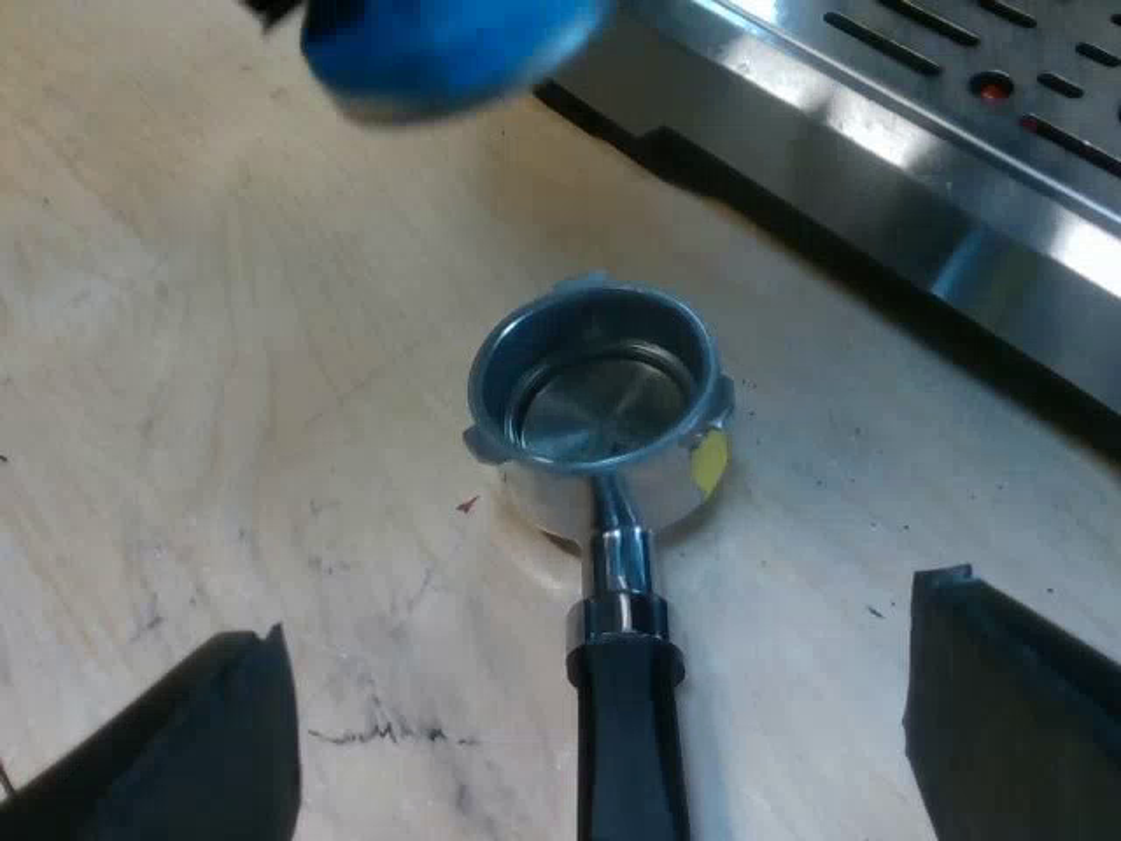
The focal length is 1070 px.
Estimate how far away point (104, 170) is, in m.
0.366
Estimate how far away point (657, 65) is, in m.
0.304
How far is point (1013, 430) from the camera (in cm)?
27.5
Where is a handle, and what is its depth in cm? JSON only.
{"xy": [624, 675], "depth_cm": 22.2}
